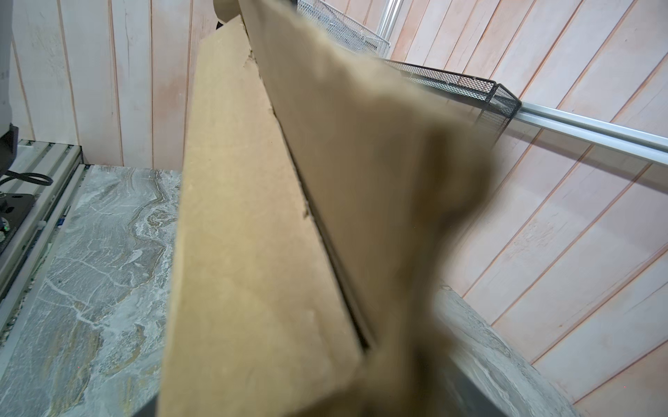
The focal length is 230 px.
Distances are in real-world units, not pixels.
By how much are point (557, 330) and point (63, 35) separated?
3.504ft

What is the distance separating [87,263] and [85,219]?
0.102 m

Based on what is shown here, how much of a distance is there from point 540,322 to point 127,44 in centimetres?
98.8

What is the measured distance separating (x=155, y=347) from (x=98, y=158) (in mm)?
534

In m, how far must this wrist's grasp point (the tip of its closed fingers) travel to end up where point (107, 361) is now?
0.288

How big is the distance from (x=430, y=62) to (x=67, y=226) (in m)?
0.847

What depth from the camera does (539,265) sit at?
0.443 meters

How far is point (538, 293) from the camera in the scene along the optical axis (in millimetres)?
442

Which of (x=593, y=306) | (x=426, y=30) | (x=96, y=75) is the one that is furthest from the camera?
(x=426, y=30)

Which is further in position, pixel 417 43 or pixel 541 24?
pixel 417 43

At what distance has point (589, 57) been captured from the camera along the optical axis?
1.330ft

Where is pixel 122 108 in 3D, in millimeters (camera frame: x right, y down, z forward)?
(-459, -211, 554)

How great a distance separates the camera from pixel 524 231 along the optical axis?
46.3 centimetres

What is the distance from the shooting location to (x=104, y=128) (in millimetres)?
556

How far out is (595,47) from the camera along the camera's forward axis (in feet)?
1.313

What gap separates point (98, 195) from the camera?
0.439m

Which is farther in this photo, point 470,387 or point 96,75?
point 96,75

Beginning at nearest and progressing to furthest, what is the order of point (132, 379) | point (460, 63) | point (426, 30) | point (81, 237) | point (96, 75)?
point (132, 379)
point (81, 237)
point (96, 75)
point (460, 63)
point (426, 30)

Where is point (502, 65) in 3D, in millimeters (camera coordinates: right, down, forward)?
(401, -280, 505)

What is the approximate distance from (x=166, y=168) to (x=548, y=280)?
0.906 meters

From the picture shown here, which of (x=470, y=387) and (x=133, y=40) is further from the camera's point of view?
(x=133, y=40)

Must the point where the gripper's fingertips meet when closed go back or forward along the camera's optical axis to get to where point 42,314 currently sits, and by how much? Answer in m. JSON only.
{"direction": "forward", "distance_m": 0.168}

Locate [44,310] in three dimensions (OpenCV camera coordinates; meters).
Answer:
(-0.311, 0.114, 0.266)

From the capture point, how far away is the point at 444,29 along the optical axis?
0.606m

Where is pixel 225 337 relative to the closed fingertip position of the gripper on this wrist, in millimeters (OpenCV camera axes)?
(-22, -19, -36)

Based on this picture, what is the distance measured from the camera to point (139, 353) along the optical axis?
0.263 meters

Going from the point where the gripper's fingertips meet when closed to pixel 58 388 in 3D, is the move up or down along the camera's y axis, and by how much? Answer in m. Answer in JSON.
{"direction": "down", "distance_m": 0.113}
